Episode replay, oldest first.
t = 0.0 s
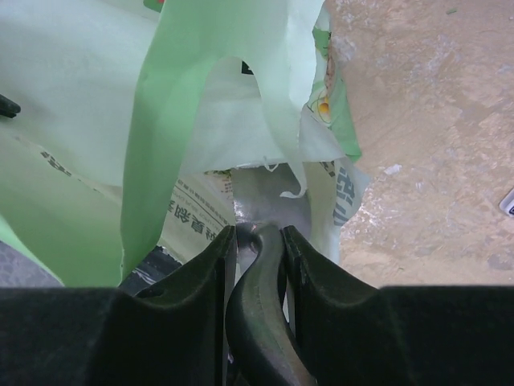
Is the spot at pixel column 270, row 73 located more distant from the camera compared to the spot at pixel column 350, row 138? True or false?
False
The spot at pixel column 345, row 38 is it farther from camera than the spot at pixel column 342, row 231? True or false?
False
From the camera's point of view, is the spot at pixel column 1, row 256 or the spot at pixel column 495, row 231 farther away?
The spot at pixel column 1, row 256
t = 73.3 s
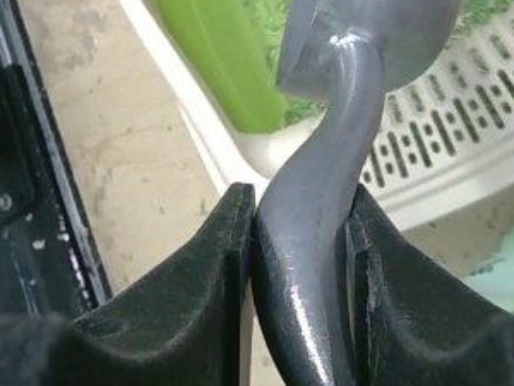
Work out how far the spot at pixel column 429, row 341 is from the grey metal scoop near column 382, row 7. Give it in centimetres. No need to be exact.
Approx. 11 cm
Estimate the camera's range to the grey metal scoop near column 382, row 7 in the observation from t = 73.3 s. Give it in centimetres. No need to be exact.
Approx. 16 cm
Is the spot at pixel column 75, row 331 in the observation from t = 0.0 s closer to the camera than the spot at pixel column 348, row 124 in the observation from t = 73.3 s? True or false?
True
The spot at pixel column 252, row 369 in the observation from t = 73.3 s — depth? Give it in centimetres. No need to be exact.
Approx. 50 cm
